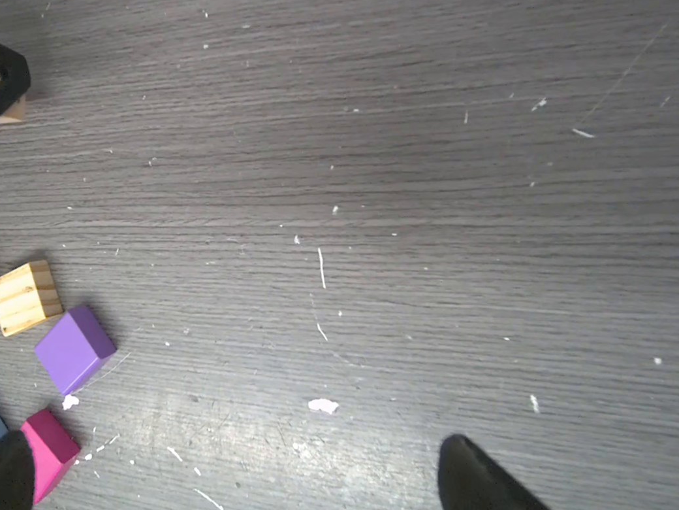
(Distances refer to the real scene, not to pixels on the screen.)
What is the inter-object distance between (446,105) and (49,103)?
0.200 meters

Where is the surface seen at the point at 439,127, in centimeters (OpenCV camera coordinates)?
(3.9, -5.0, 19.0)

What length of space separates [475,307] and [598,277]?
4.3 cm

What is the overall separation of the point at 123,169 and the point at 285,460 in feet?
0.497

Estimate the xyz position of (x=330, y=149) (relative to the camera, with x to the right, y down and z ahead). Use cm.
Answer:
(-0.5, -4.4, 19.4)

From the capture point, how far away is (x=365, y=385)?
0.202m

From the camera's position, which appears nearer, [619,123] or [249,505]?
[619,123]

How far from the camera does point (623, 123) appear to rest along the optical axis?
18.4 centimetres

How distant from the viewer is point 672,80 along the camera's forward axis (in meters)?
0.181

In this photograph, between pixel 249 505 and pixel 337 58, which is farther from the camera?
pixel 249 505

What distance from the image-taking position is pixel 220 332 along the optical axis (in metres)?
0.207

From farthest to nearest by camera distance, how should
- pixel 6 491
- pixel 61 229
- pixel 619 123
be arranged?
1. pixel 61 229
2. pixel 619 123
3. pixel 6 491

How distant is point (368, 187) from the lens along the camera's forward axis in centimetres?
19.4

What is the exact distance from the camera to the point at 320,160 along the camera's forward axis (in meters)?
0.195

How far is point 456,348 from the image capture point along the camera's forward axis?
197 millimetres

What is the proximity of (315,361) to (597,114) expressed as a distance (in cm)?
14.2

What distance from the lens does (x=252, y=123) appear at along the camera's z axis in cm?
19.6

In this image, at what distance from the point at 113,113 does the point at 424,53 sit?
0.494 ft

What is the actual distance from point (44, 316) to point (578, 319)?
9.24 inches

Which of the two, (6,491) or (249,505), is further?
(249,505)

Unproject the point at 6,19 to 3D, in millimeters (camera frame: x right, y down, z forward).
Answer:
(-187, -124, 202)

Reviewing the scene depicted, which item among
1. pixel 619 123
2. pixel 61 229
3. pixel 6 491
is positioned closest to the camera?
pixel 6 491

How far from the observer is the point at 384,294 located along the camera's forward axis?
0.649ft
